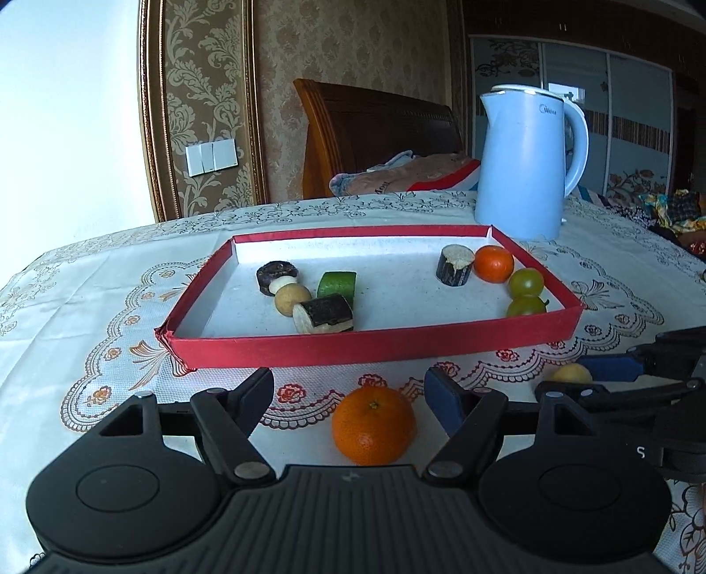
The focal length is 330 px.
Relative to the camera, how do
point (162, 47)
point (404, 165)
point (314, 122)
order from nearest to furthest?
1. point (162, 47)
2. point (314, 122)
3. point (404, 165)

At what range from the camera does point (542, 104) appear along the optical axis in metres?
0.356

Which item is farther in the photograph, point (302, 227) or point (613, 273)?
point (302, 227)

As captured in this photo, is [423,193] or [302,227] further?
[423,193]

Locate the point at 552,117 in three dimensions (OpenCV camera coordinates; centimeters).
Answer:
(29.6, -25.5, 36.2)

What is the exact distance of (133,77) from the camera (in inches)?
23.08

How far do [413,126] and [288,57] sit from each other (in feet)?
3.318

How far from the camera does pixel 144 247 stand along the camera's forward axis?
46.2 centimetres

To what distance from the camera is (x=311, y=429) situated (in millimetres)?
181

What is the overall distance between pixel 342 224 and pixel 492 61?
3706mm

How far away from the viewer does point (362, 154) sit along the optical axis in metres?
1.374

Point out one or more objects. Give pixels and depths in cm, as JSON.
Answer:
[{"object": "orange", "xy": [373, 424], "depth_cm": 14.9}, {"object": "tablecloth", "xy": [88, 283], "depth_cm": 36.1}, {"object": "small yellow fruit", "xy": [572, 374], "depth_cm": 17.0}, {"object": "red tray", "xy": [375, 342], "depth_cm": 21.5}, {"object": "blue kettle", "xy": [525, 164], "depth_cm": 40.6}]

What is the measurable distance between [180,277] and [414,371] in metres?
0.296

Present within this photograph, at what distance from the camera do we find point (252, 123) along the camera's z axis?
0.955m

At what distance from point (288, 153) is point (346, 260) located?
998 mm

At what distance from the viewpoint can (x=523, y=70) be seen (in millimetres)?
2594

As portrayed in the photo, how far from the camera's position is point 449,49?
2.185m

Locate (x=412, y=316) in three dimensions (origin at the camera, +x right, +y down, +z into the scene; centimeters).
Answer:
(5.4, 1.9, 27.7)
